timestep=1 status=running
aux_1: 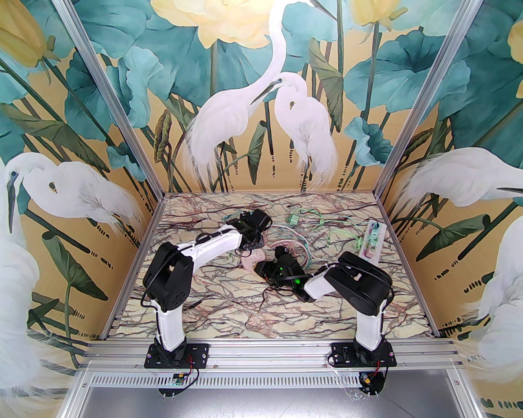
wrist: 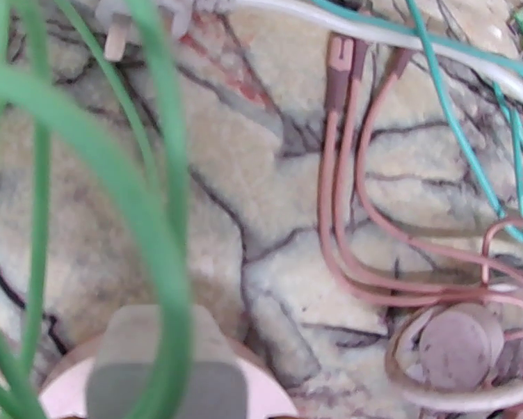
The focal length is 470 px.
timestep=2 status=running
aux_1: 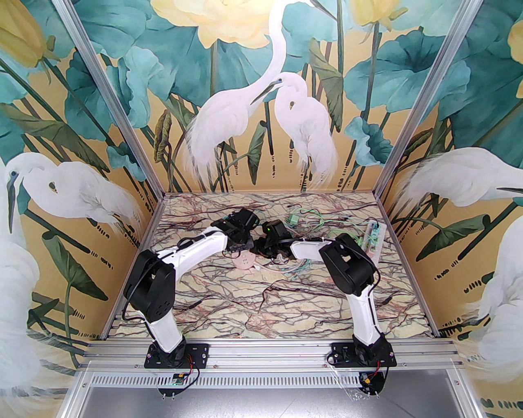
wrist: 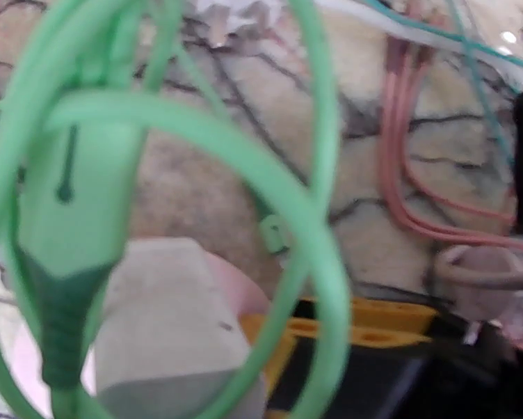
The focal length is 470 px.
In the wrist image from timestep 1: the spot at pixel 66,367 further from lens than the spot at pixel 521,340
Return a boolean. false
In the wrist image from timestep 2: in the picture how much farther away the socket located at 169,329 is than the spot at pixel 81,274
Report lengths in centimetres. Relative to the spot at pixel 81,274, the socket located at 169,329 is further back by 3.7cm.
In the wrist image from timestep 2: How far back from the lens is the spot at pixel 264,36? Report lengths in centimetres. From where the picture was taken, the spot at pixel 264,36 is about 18.9cm away.
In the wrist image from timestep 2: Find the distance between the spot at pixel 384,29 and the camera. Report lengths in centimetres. The spot at pixel 384,29 has a depth from the camera of 19.6cm.
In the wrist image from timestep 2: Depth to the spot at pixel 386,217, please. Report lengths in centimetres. The spot at pixel 386,217 appears at a camera distance of 20.6cm.
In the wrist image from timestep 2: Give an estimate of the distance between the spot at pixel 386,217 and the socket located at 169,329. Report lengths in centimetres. From the spot at pixel 386,217 to the socket located at 169,329 it is 13.8cm.
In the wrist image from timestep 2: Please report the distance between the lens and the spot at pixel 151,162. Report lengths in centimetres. The distance between the camera and the spot at pixel 151,162 comes out to 17.7cm.
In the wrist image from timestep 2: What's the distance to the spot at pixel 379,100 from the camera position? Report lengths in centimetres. The camera sees the spot at pixel 379,100 at a depth of 20.5cm.
